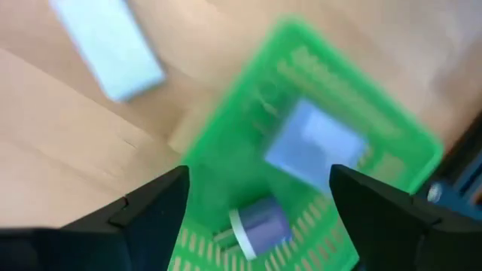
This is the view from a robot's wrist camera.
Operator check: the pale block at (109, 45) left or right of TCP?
left
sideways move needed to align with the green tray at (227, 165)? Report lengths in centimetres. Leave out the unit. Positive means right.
-2.0
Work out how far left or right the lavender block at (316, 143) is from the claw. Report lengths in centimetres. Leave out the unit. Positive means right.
+3.6
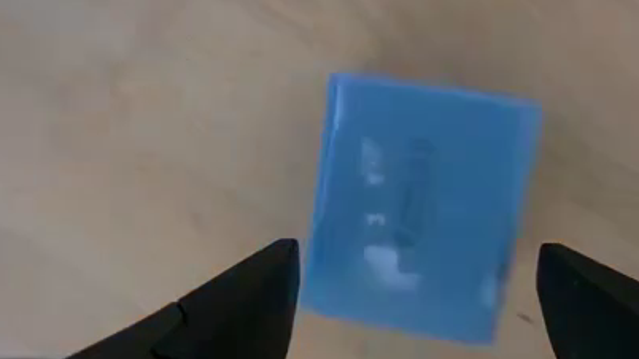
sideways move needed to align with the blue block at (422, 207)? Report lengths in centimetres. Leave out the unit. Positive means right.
+0.1
